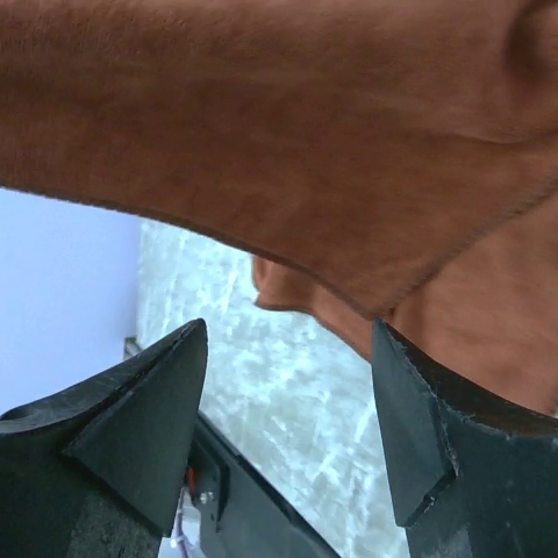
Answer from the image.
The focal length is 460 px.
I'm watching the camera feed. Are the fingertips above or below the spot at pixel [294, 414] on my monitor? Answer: above
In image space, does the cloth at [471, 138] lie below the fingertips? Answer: no
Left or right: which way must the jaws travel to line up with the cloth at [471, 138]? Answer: right
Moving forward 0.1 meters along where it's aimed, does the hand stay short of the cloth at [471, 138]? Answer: no
